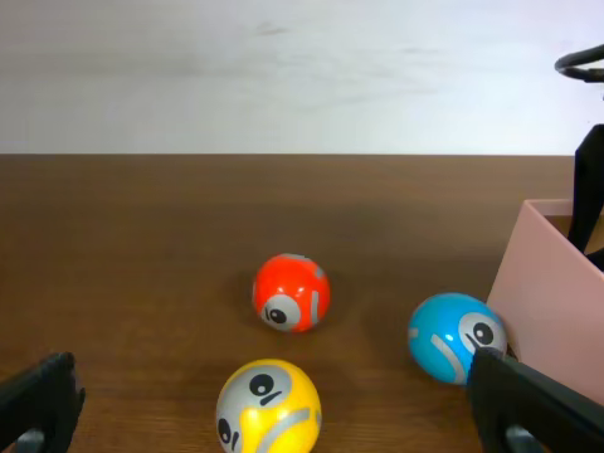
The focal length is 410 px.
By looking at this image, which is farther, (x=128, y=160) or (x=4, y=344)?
(x=128, y=160)

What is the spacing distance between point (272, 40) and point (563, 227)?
41.2 centimetres

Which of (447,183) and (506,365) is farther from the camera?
(447,183)

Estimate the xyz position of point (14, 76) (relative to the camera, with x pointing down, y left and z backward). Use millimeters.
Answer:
(-214, 409, -553)

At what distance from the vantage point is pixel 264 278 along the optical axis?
297 mm

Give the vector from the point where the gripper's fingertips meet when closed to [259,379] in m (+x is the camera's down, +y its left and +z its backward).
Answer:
(0.046, 0.016, -0.117)

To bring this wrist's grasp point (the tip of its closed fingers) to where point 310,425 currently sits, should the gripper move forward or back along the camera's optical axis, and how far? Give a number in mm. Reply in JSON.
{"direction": "forward", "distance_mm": 114}

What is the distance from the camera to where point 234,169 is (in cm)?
57.1

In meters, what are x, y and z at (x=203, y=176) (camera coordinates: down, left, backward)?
(-0.068, 0.135, -0.550)

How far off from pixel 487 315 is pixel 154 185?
0.42 metres

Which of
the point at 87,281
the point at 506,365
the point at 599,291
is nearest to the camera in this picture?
the point at 506,365

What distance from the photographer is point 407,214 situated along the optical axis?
0.47 m

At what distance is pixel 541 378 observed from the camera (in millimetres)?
78

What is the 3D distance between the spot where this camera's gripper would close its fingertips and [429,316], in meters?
0.20

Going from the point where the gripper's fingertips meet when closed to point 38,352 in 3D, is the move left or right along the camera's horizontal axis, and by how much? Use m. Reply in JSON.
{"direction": "left", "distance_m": 0.192}

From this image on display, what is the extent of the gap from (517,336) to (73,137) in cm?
62.6

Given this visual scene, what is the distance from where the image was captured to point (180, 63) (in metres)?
0.55

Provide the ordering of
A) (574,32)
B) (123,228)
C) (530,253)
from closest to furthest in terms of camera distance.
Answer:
(530,253)
(123,228)
(574,32)

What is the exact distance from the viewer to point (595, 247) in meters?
0.26

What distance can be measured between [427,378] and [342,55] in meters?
0.42

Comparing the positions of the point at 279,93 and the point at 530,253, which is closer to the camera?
the point at 530,253

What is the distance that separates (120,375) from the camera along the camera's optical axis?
279 millimetres

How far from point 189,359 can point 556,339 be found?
24.2 centimetres

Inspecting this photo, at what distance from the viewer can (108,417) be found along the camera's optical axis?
25.2 cm

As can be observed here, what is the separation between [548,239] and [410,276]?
0.14 metres

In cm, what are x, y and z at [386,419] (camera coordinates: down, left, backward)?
(12.2, -5.3, -25.9)

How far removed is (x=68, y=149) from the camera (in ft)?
2.00
